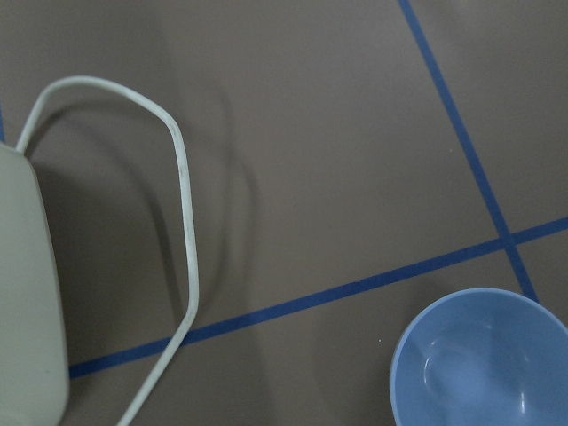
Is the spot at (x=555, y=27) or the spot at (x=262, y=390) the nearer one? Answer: The spot at (x=262, y=390).
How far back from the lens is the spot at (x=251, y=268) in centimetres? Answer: 30.5 cm.
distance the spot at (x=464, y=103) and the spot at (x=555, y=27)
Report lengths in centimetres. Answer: 10.3 cm.
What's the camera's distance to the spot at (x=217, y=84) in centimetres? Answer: 33.2 cm.
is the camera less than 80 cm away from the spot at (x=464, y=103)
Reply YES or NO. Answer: YES.
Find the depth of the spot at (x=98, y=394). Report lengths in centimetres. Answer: 29.0 cm.
